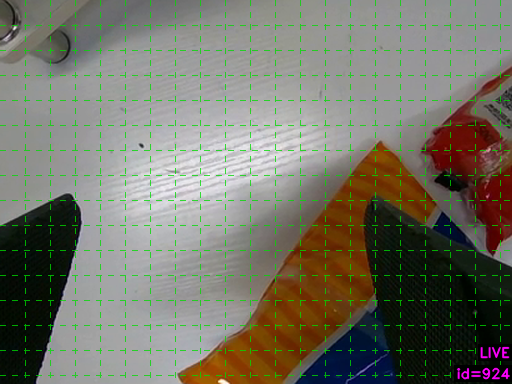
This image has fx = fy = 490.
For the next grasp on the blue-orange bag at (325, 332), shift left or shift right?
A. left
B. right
B. right

